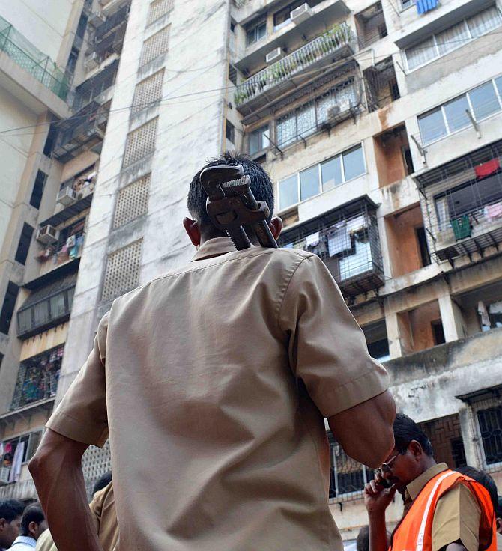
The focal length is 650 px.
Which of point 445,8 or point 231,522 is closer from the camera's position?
point 231,522

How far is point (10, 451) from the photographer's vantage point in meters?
21.6

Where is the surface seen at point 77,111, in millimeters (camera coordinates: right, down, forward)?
(-8256, -7792, 30828)

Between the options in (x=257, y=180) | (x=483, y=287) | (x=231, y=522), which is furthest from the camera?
(x=483, y=287)

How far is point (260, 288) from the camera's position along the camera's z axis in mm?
1447

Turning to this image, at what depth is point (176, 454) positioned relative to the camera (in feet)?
4.36

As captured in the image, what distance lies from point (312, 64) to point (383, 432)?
2106cm

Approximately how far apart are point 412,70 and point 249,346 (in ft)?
61.1

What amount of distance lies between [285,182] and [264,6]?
934 centimetres

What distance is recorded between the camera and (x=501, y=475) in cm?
1148

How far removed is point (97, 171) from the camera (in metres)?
25.7

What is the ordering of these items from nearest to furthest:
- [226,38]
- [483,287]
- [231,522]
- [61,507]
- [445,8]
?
[231,522]
[61,507]
[483,287]
[445,8]
[226,38]

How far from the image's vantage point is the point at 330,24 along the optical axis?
74.7ft

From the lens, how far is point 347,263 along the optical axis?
16.0 m

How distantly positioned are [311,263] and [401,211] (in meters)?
15.6

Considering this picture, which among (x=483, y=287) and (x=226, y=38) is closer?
(x=483, y=287)

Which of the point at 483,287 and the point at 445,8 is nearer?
the point at 483,287

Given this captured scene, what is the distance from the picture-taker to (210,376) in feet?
4.55

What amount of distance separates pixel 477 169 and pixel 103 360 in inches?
572

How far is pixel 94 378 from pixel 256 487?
1.98 ft

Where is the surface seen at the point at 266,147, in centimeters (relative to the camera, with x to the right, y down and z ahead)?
(50, -422, 2128)

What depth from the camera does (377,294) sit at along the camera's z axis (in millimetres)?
15539

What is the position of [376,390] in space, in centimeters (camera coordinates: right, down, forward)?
(26, 24, 135)
